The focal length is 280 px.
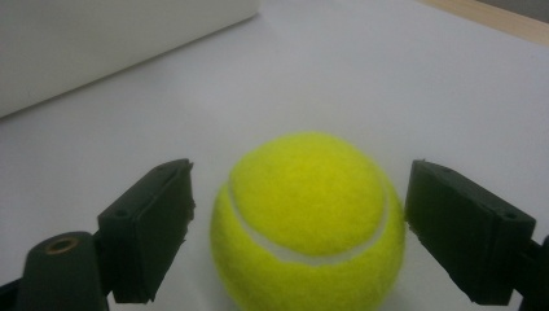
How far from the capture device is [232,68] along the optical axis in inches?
8.73

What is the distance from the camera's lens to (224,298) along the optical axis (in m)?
0.121

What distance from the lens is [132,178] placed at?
0.527ft

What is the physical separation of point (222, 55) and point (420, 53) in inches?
6.38

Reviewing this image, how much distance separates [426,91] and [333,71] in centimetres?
6.8

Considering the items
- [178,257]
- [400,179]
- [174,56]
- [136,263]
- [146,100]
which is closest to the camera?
[136,263]

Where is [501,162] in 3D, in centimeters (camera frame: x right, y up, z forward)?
(13.1, -0.4, 16.1)

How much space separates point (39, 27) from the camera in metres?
0.168

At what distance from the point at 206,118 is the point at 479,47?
0.229m

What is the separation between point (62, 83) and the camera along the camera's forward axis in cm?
19.6

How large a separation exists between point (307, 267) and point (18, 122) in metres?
0.222

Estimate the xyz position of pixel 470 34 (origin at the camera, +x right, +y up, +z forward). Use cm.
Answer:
(17.2, 10.6, 24.4)

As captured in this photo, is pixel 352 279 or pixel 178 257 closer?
pixel 352 279

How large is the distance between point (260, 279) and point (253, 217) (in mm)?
16

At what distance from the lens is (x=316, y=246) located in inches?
2.86

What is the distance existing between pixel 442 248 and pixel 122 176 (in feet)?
0.519

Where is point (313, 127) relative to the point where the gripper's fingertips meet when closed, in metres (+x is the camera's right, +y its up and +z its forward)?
(0.017, 0.024, 0.068)

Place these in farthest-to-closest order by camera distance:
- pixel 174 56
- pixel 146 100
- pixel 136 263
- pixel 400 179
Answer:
1. pixel 174 56
2. pixel 146 100
3. pixel 400 179
4. pixel 136 263

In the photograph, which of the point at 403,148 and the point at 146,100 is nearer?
the point at 403,148

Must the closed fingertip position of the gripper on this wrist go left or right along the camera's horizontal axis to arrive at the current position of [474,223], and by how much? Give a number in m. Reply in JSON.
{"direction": "right", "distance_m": 0.040}

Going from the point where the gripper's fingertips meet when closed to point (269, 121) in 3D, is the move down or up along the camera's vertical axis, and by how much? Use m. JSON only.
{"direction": "up", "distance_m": 0.029}

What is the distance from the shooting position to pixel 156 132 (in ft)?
0.595

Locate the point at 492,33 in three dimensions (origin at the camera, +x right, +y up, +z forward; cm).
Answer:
(19.1, 10.7, 24.4)

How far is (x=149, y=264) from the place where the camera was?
65mm

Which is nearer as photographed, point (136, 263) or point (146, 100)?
point (136, 263)

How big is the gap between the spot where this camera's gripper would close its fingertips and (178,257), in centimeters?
7.1

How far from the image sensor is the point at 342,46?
0.238m
